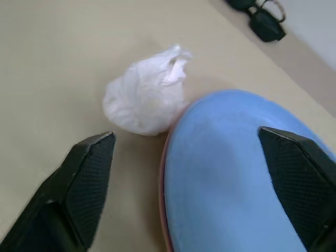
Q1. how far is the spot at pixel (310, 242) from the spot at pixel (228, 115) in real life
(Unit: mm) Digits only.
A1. 146

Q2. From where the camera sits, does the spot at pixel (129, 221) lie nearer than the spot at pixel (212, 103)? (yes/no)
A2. yes

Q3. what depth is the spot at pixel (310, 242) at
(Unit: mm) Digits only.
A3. 66

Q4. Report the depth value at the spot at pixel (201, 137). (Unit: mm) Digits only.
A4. 179

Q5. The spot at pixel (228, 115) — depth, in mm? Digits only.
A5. 204

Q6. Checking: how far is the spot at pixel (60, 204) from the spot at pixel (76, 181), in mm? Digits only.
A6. 8

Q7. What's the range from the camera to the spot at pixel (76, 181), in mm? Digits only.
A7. 62

